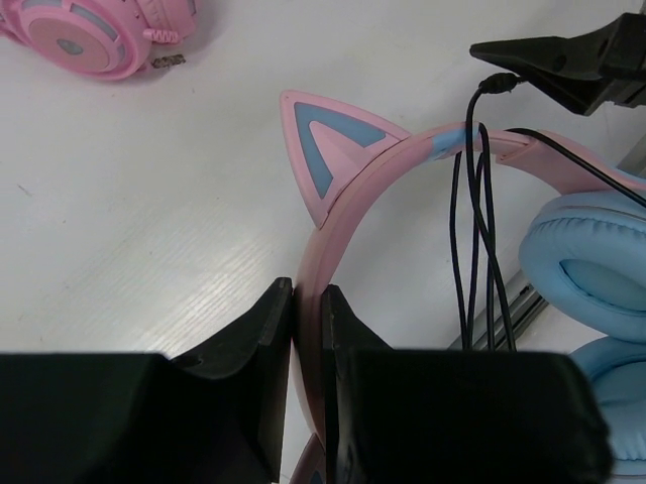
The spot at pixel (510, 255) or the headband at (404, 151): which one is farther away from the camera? I'd go with the spot at pixel (510, 255).
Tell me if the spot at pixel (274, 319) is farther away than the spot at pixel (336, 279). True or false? False.
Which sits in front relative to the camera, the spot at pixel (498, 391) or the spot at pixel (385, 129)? The spot at pixel (498, 391).
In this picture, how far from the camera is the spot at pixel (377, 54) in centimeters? I'd estimate 39.7 cm.
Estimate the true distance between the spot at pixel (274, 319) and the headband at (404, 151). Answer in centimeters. It's about 8.1 cm.
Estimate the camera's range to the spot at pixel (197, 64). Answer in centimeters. 37.5 cm, roughly.
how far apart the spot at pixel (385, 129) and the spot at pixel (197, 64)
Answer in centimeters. About 29.4 cm, straight-line.
